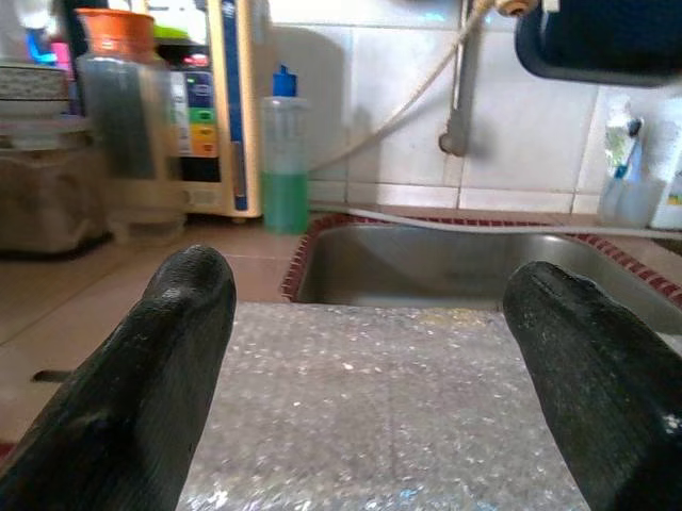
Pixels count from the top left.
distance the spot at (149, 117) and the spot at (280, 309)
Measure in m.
about 0.288 m
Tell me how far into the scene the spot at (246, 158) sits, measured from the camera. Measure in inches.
about 20.9 in
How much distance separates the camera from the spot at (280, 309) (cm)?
about 34.6 cm
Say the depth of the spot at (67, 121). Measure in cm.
about 44.4 cm
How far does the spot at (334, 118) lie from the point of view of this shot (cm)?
about 67.7 cm
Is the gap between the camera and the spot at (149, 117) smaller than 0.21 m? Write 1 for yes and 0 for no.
0
